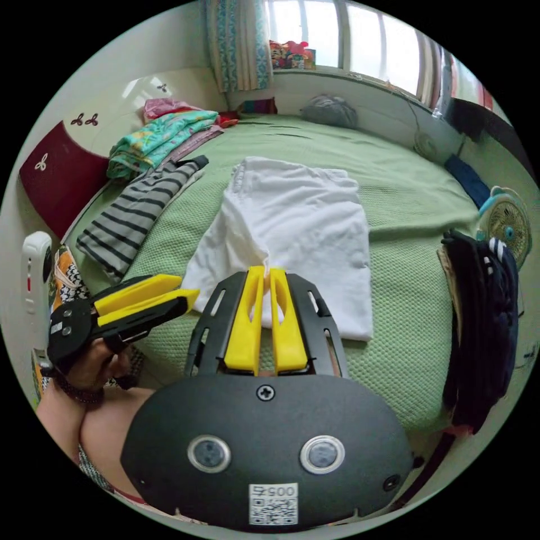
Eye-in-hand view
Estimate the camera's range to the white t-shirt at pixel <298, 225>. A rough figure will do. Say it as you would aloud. Twenty-five centimetres
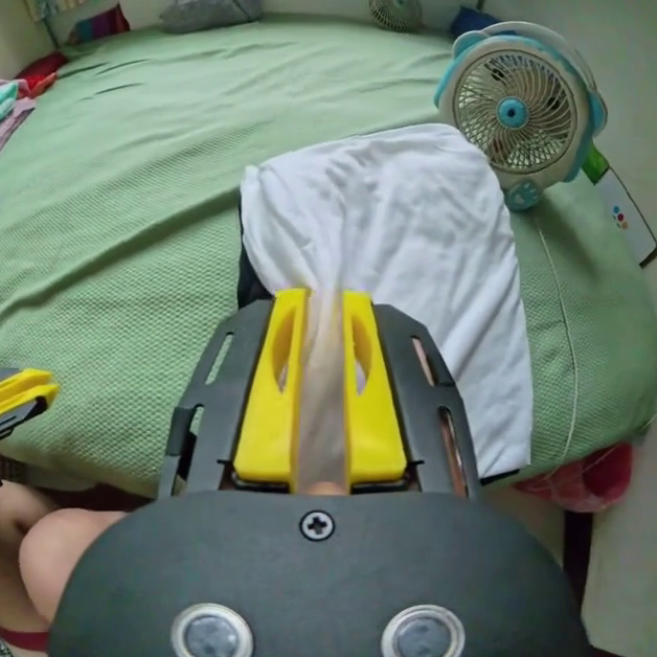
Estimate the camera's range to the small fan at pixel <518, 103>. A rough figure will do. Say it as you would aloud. Thirty-three centimetres
